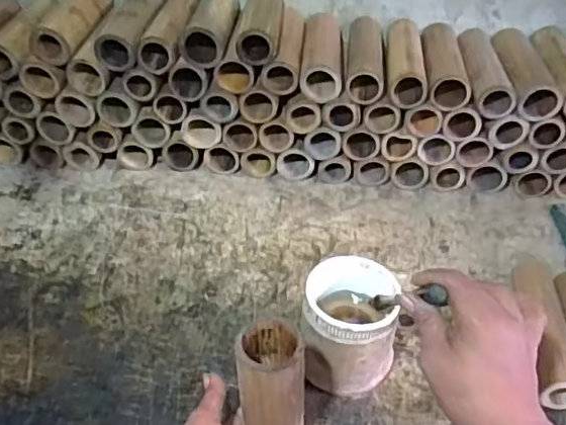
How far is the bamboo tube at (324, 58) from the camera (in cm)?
87.0
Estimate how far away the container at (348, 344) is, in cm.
63.9
